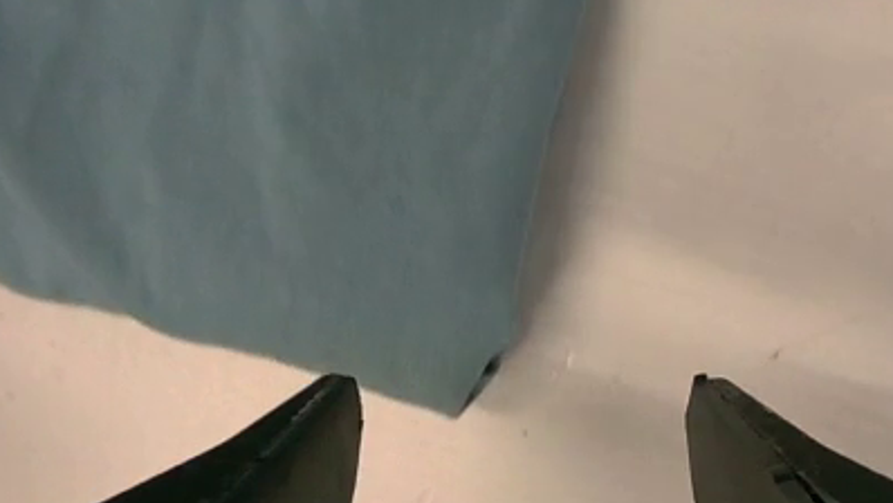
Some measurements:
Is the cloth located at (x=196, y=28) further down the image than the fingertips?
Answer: No
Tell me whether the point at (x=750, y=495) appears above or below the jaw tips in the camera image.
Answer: Below
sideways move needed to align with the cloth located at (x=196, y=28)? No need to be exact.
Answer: Left by 76 mm
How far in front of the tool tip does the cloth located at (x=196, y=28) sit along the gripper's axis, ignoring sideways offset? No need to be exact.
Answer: Around 96 mm
